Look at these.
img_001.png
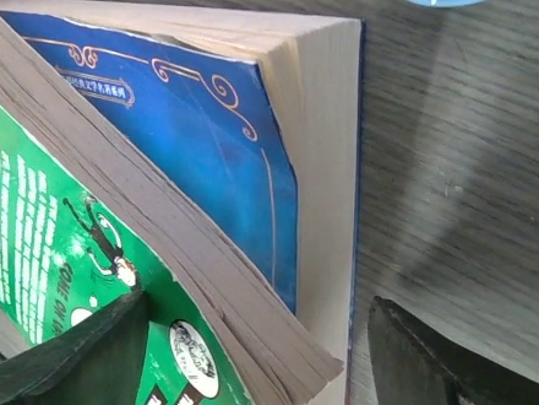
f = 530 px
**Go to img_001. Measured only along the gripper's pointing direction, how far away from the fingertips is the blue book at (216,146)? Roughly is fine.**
2 cm

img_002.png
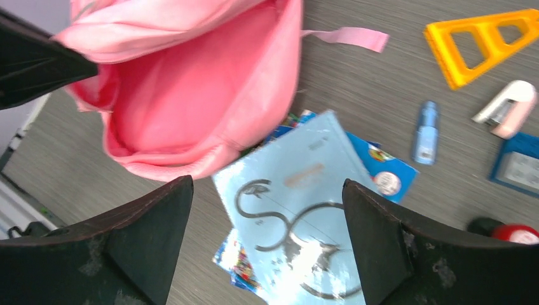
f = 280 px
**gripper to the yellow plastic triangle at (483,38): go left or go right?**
right

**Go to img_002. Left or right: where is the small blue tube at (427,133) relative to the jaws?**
right

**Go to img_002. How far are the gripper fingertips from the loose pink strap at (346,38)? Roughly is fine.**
34 cm

